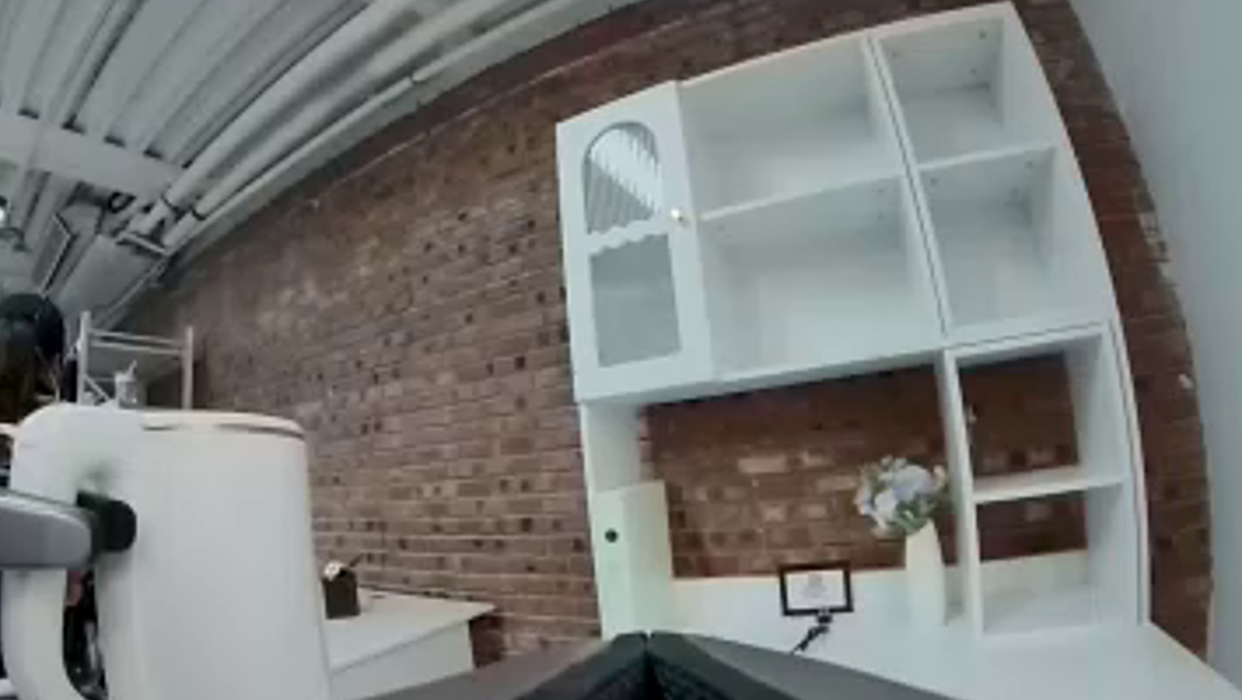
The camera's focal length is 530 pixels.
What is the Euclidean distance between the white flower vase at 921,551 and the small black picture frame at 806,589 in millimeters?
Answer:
279 millimeters
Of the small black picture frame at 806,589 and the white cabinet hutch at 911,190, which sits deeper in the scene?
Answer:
the small black picture frame
